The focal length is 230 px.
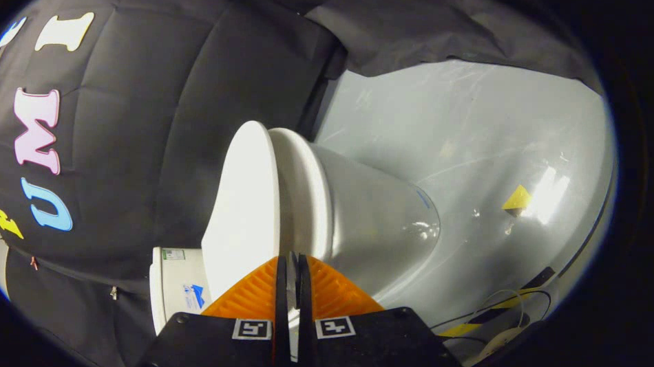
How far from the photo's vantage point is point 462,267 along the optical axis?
1.197 ft

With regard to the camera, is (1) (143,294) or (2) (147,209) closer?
(2) (147,209)

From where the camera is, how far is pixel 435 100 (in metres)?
0.506

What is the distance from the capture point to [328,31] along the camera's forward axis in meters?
0.686

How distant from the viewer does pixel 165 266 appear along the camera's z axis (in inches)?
17.01

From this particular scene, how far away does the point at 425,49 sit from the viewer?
1.655 feet

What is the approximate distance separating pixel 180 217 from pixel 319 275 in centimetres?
89.9

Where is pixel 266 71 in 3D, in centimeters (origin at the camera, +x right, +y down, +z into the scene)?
(-18.3, -41.9, 62.7)

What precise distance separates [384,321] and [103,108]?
81.5 cm

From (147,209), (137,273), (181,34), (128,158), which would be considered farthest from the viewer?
(137,273)

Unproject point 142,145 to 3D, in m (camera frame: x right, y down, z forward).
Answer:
(-0.583, -0.135, 0.534)

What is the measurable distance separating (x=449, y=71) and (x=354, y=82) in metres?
0.407

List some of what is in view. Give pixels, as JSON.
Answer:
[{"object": "toilet lid", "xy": [246, 204]}]

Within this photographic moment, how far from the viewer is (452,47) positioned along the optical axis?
1.403ft

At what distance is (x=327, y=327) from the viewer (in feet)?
0.227

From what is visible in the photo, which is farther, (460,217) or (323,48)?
(323,48)

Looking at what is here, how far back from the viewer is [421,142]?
531mm

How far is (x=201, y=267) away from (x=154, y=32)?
78.4 centimetres
